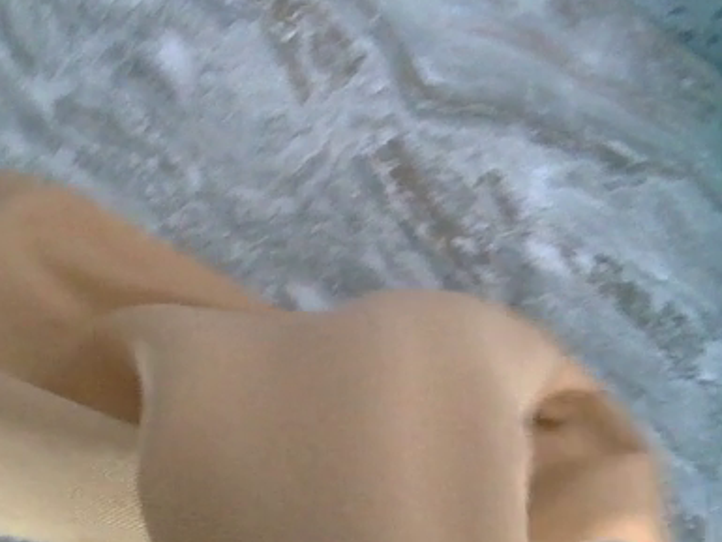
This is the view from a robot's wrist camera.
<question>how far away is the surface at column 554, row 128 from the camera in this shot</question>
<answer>430mm.</answer>
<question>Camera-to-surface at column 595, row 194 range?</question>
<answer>441mm.</answer>
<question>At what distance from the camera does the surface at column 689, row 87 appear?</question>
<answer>544mm.</answer>
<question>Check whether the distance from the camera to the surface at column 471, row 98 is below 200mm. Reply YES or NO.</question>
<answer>NO.</answer>
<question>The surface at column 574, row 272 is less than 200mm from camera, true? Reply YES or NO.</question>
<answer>NO.</answer>
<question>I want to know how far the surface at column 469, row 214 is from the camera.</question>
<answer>368mm.</answer>
